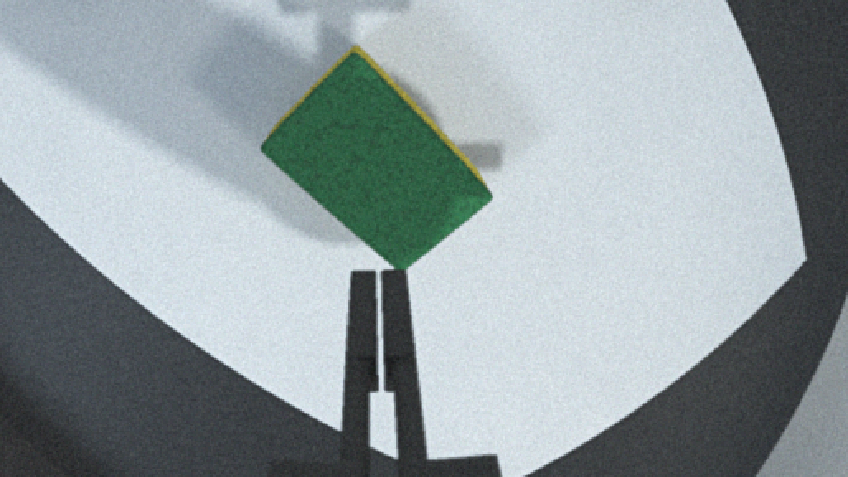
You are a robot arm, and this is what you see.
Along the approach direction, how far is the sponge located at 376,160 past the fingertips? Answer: Looks like 7.4 cm.
